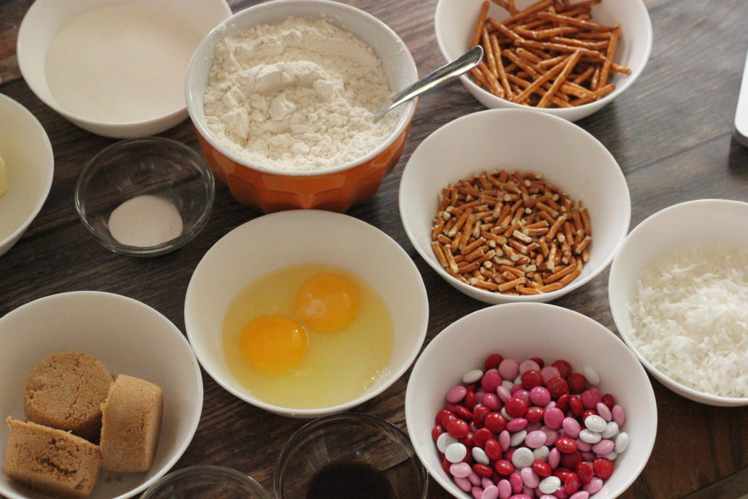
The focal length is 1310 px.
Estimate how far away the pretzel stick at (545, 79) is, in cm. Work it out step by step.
Opposite edges: (516, 102), (573, 55)
Actual size ≈ 5.3 cm
Size in the image = √((573 − 516)² + (102 − 55)²) = 74 px
Depth = focal length × actual size / size in the image = 1310 × 5.3 / 74 = 93.8 cm
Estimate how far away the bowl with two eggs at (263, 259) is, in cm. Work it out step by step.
Opposite edges: (184, 314), (428, 314)
Actual size ≈ 15.9 cm
Size in the image = 428 − 184 = 244 px
Depth = focal length × actual size / size in the image = 1310 × 15.9 / 244 = 85.4 cm
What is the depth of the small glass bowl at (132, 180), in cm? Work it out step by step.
Opposite edges: (74, 196), (215, 196)
Actual size ≈ 9.7 cm
Size in the image = 215 − 74 = 141 px
Depth = focal length × actual size / size in the image = 1310 × 9.7 / 141 = 90.1 cm
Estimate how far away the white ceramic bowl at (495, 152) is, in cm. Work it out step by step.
Opposite edges: (397, 202), (630, 202)
Actual size ≈ 16.0 cm
Size in the image = 630 − 397 = 233 px
Depth = focal length × actual size / size in the image = 1310 × 16.0 / 233 = 90.0 cm
